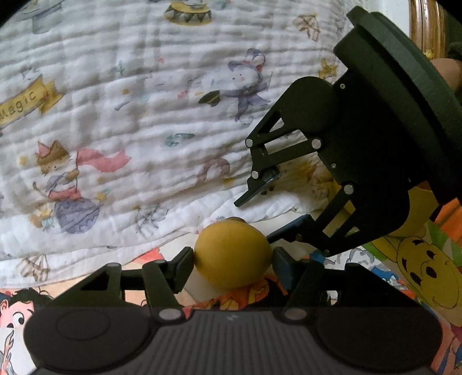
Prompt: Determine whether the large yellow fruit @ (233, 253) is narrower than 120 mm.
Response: Yes.

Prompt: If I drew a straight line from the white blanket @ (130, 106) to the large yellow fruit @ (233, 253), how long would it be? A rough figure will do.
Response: 126 mm

